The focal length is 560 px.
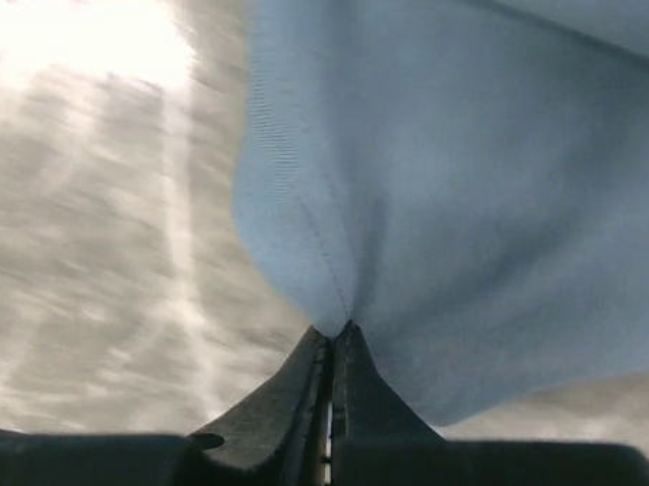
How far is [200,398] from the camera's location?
0.538ft

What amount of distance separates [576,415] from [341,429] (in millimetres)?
112

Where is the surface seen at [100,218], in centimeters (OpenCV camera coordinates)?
(-5.3, -0.6, 13.7)

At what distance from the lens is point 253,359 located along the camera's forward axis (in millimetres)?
156

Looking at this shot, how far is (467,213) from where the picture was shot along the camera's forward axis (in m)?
0.130

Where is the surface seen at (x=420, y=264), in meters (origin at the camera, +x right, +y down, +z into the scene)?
(0.024, 0.005, 0.137)

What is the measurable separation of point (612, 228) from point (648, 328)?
0.107 feet

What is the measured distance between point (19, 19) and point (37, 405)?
0.359 feet

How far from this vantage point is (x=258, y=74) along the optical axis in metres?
0.119

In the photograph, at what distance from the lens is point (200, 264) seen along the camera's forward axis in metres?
0.142

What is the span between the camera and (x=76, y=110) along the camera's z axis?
0.125 meters

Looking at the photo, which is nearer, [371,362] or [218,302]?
[371,362]

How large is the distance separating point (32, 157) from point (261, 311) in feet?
0.211

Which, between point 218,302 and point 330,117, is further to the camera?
point 218,302

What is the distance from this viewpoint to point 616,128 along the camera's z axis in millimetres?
120

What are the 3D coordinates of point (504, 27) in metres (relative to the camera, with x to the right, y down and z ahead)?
(0.036, -0.043, 0.113)

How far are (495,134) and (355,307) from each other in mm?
55

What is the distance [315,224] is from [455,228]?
0.033m

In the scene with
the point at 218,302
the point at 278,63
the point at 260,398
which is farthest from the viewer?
the point at 218,302

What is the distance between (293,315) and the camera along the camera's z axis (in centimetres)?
14.8

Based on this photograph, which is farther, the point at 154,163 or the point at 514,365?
the point at 514,365

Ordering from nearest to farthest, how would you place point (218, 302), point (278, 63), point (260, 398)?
point (260, 398), point (278, 63), point (218, 302)

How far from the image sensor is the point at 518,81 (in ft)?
0.382
